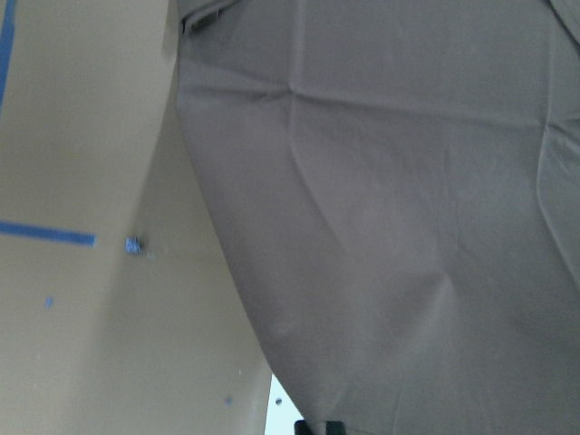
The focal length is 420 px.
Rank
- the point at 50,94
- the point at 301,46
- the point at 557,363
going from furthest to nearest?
the point at 557,363
the point at 301,46
the point at 50,94

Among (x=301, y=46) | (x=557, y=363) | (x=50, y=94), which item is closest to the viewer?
(x=50, y=94)

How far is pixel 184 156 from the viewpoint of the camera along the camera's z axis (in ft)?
1.227

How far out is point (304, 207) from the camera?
364 millimetres

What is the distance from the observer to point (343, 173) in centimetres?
38.4

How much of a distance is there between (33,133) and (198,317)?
0.683 feet

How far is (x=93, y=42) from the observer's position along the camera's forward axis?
354mm

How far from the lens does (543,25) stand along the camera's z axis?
45.1cm

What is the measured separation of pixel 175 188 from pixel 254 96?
108 millimetres

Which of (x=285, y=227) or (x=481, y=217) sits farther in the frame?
(x=481, y=217)

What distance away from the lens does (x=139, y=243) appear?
1.209 feet

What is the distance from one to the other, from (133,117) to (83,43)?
7.1 cm

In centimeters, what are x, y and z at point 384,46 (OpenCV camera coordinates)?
(9.1, -16.8, 40.8)

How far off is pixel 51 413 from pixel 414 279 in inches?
13.33

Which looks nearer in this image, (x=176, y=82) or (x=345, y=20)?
(x=176, y=82)

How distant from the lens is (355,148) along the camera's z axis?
395 mm

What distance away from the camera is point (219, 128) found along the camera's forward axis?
36.1 cm

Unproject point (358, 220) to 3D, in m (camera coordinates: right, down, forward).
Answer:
(0.061, 0.001, 0.380)

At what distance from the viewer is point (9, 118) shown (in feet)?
1.122

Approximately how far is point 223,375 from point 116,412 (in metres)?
0.097

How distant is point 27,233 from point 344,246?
0.873 ft

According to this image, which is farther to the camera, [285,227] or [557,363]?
[557,363]

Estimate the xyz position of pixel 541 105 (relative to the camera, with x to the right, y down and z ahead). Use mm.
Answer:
(271, -124, 454)
